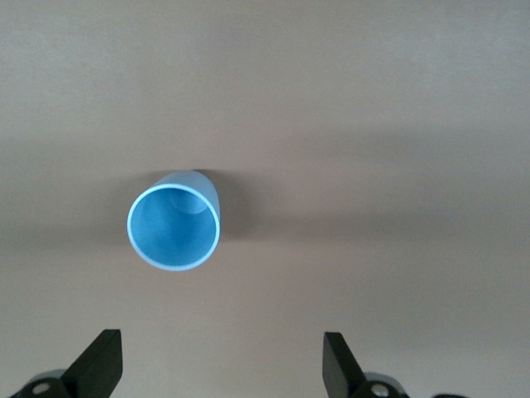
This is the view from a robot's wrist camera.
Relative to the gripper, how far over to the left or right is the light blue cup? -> left by 2.7 inches
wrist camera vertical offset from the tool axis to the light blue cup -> up by 1.1 inches
